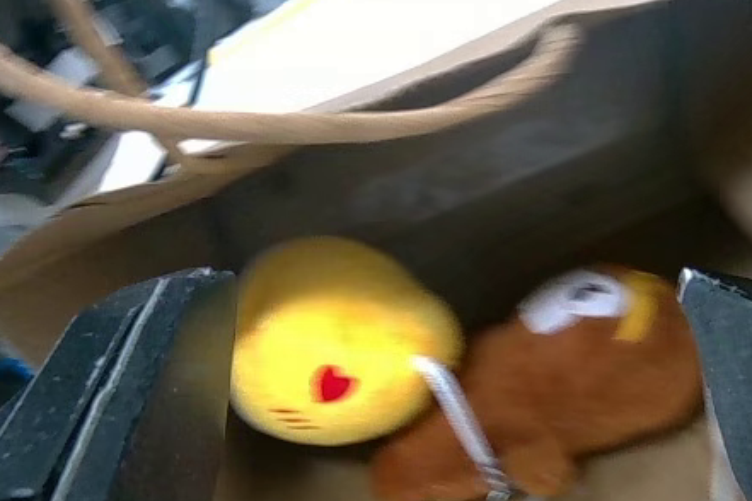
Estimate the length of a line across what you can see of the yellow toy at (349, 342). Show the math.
True size ≈ 6.2 cm
Endpoints: (339, 443), (359, 245)
Apparent size = √((359 − 339)² + (443 − 245)²) = 199 px
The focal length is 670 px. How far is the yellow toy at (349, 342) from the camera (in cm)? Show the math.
Depth = focal length × true size / apparent size = 670 × 6.2 / 199 = 20.9 cm
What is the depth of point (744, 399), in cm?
8.4
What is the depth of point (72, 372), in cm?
6.5
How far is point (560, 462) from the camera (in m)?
0.185
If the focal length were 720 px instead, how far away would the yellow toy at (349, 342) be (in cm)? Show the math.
Depth = focal length × true size / apparent size = 720 × 6.2 / 199 = 22.4 cm
